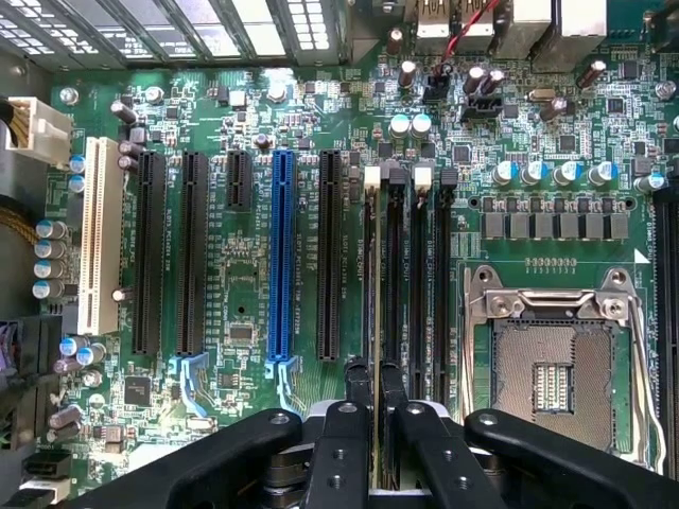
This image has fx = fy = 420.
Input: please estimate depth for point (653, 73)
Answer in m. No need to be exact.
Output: about 0.18 m
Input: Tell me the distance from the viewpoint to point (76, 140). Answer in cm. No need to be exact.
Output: about 20 cm
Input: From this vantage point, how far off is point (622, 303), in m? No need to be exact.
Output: about 0.17 m
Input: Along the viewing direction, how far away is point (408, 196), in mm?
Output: about 183 mm
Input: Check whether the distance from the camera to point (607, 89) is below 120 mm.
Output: no
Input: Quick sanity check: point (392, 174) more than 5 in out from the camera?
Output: yes
